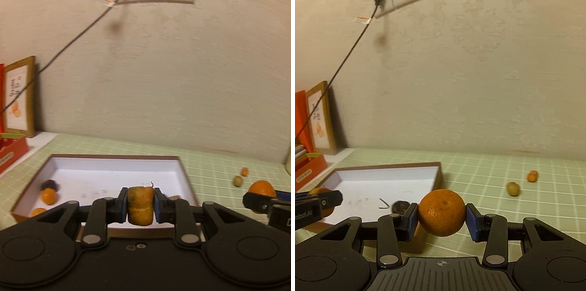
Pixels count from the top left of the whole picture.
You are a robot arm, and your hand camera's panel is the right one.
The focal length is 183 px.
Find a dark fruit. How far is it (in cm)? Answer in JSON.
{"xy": [399, 206], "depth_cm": 31.8}
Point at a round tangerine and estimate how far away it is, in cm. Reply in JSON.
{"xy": [441, 212], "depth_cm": 12.2}
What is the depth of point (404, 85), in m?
0.52
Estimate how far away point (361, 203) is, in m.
0.38
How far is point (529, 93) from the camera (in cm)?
39.2
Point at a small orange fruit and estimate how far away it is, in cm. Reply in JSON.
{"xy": [532, 176], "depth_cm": 35.0}
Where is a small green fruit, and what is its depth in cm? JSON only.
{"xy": [513, 188], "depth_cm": 32.1}
